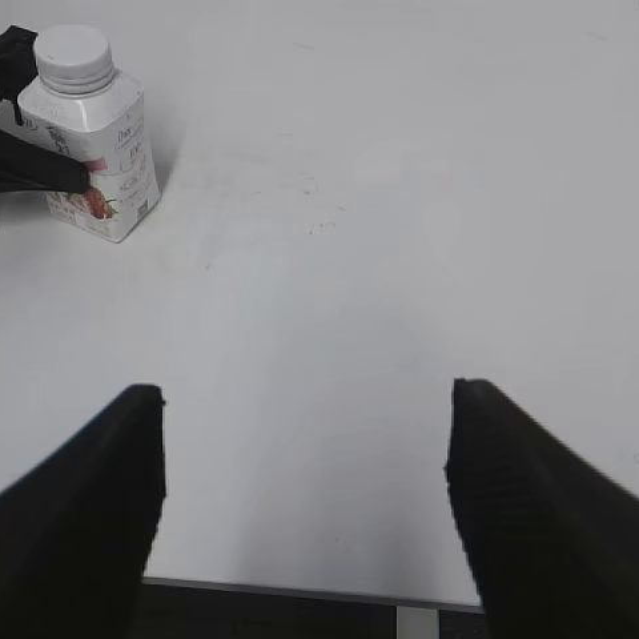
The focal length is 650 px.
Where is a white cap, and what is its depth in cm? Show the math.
Pixel: (72, 52)
Endpoints: (37, 66), (111, 51)
Apparent size = √((111 - 37)² + (66 - 51)²) = 76 px
Actual size ≈ 4.0 cm
Distance from the camera = focal length · actual size / apparent size = 650 · 4.0 / 76 = 34.2 cm
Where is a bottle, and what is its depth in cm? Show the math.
Pixel: (81, 107)
Endpoints: (68, 25), (101, 235)
Apparent size = √((101 - 68)² + (235 - 25)²) = 213 px
Actual size ≈ 13.3 cm
Distance from the camera = focal length · actual size / apparent size = 650 · 13.3 / 213 = 40.6 cm
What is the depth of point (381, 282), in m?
0.440
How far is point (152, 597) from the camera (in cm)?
32.3
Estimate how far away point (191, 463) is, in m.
0.358
